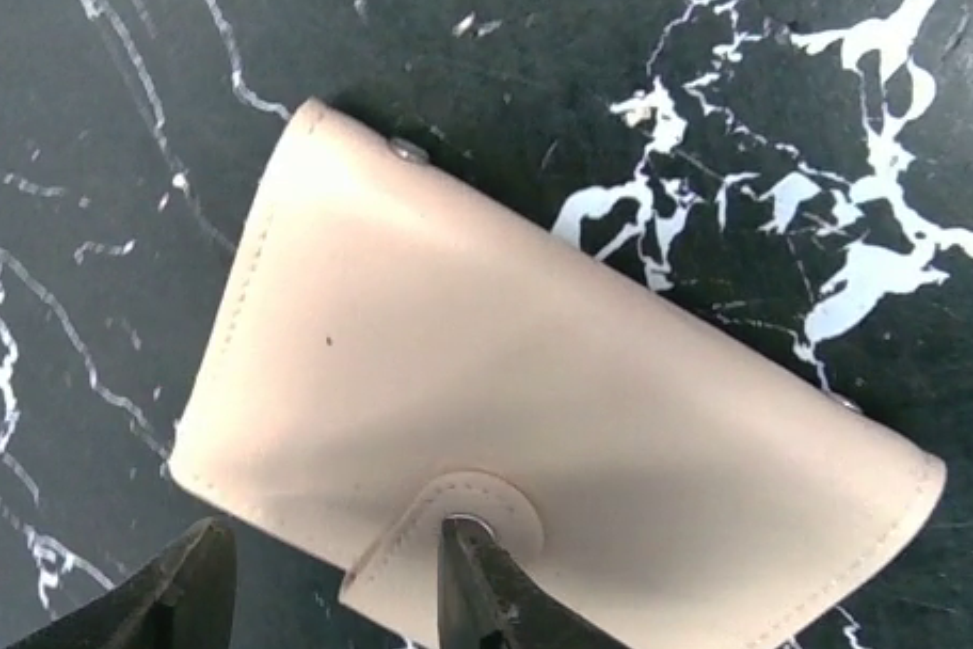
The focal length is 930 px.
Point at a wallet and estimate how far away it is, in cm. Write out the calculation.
Position in the image: (449, 374)
Opposite edges: (227, 289), (804, 626)
Size in the image = sqrt((804 - 227)^2 + (626 - 289)^2) = 668 px
Physical size: about 10.4 cm
Distance = focal length * physical size / size in the image = 930 * 10.4 / 668 = 14.5 cm
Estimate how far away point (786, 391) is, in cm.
13.0
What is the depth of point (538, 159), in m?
0.134
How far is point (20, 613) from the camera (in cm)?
23.6
